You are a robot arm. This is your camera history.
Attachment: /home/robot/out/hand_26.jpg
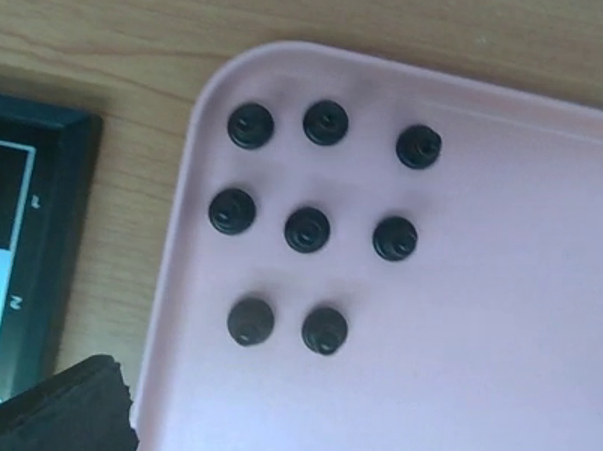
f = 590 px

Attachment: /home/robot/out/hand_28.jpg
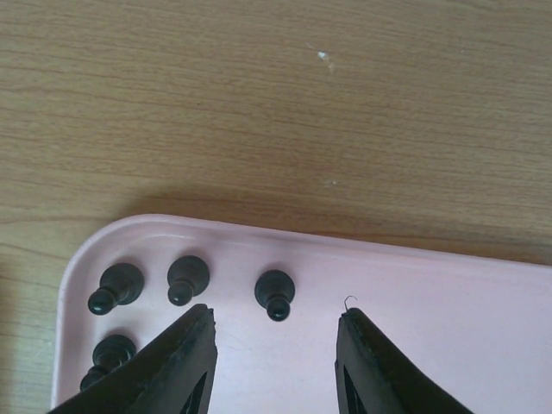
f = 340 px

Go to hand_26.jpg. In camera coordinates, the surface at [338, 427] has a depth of 21 cm.
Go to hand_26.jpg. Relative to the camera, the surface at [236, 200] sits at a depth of 20 cm.
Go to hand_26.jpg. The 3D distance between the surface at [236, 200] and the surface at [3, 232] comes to 7 cm.
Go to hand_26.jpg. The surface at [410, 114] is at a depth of 20 cm.
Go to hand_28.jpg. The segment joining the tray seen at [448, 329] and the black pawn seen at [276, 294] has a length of 8 cm.
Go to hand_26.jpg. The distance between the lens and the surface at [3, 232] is 19 cm.
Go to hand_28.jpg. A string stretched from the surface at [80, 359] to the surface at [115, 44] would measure 12 cm.
